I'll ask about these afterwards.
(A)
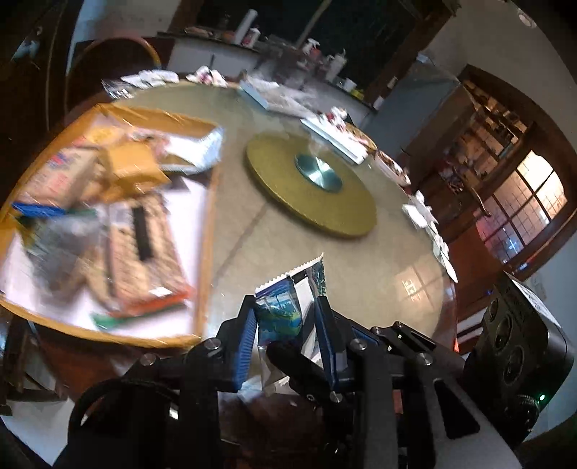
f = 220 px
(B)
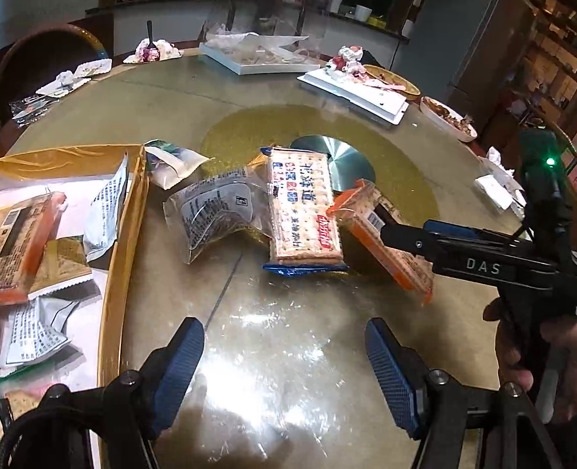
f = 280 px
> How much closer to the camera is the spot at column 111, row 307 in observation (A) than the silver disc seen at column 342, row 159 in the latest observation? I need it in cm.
23.0 cm
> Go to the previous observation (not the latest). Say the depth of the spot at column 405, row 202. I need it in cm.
72.4 cm
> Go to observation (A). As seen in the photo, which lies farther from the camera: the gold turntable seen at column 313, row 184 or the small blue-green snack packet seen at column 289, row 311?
the gold turntable
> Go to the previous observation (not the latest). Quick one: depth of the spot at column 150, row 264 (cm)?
14.0 cm
